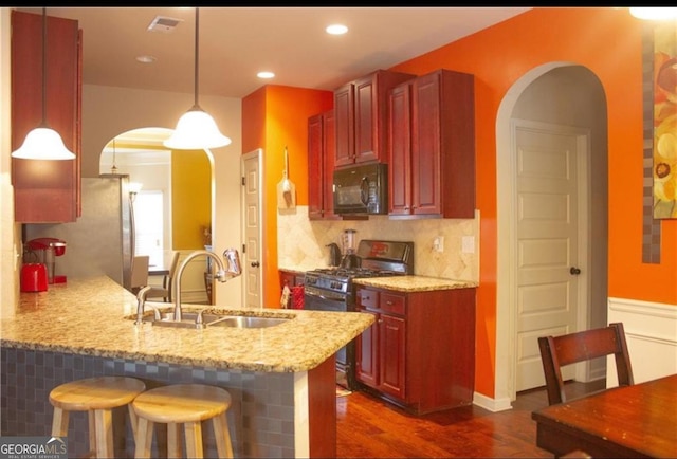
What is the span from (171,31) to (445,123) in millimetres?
2140

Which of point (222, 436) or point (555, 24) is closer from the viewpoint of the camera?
point (222, 436)

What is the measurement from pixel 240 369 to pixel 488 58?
302 centimetres

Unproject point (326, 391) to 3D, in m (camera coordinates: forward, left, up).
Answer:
(2.19, 0.05, -0.67)

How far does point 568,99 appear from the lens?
4297 mm

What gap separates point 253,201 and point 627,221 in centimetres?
381

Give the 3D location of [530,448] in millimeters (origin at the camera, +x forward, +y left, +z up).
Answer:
(3109, -1130, -1292)

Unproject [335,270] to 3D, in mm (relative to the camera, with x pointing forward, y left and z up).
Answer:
(4867, 24, -375)

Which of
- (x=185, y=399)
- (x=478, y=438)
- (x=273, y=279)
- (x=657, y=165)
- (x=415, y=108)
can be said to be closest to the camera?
(x=185, y=399)

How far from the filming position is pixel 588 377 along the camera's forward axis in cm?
437

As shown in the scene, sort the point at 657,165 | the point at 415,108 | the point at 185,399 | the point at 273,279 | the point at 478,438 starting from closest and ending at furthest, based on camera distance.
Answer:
the point at 185,399, the point at 657,165, the point at 478,438, the point at 415,108, the point at 273,279

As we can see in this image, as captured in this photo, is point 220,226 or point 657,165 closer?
point 657,165

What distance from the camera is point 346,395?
414 centimetres

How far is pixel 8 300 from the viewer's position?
8.80ft

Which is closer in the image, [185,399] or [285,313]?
[185,399]

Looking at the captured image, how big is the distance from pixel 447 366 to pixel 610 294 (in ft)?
4.18

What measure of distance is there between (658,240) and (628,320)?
0.47 metres

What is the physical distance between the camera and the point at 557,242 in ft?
14.1

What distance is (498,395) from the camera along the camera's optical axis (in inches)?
148

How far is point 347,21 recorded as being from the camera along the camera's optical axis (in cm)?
372

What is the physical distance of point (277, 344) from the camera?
2.02 m

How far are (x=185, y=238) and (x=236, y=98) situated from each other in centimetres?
415

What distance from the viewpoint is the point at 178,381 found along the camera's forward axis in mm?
2170
